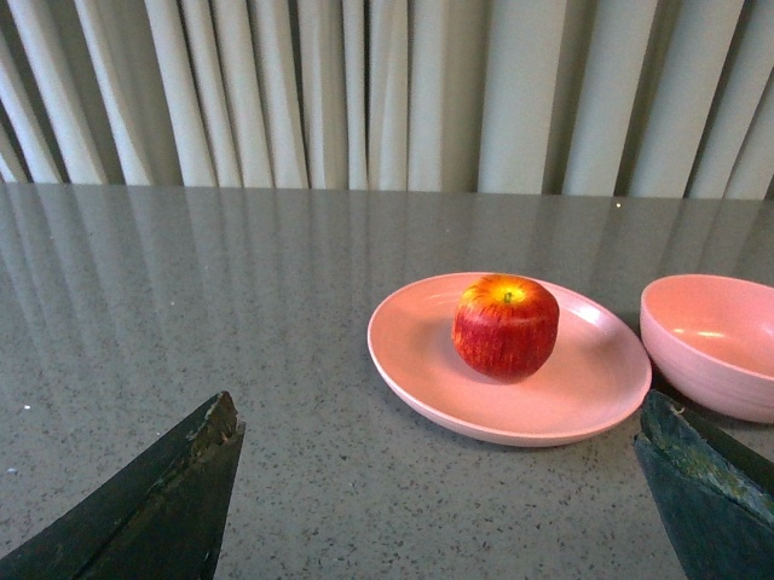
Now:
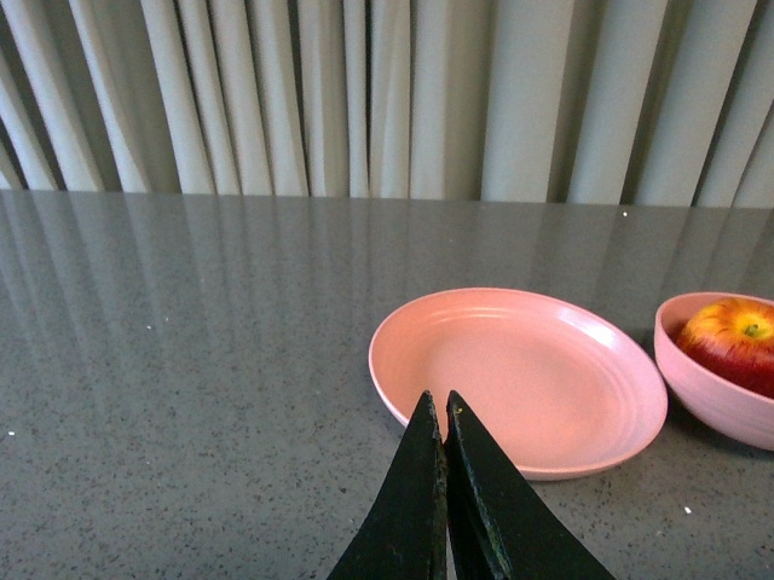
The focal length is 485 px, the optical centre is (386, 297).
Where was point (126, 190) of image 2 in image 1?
[129, 183]
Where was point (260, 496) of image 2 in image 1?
[265, 462]
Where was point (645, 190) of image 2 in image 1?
[638, 182]
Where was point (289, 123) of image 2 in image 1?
[289, 117]
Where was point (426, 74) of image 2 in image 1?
[423, 68]
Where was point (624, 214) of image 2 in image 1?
[618, 205]
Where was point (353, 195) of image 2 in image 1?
[352, 187]
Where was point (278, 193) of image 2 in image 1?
[279, 186]
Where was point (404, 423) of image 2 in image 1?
[402, 396]
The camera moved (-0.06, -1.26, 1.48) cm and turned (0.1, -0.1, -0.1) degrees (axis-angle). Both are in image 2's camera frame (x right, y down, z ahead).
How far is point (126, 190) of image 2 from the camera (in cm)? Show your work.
Match in image 1: (129, 183)
Lens distortion: small
With the camera's turn undone = (129, 183) rotated by (-0.1, 0.1, 0.1) degrees = (130, 184)
Shift in y = 184 - 190 = -6 px, too small to triangulate
Depth by eye ≈ 72.6 cm
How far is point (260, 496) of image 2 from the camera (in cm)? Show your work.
Match in image 1: (265, 462)
Lens distortion: small
With the camera's turn undone = (265, 462) rotated by (-0.1, 0.1, 0.1) degrees = (266, 463)
Shift in y = 463 - 496 = -33 px
Pixels from centre = 463 - 297 = 166 px
Depth = (focal length × move down - pixels from centre × move ahead) / shift = (485 × (-1.26) - 166 × 1.48) / (-33) = (-611.1 - 245.68) / (-33) = -856.78 / (-33) = 26.0 cm
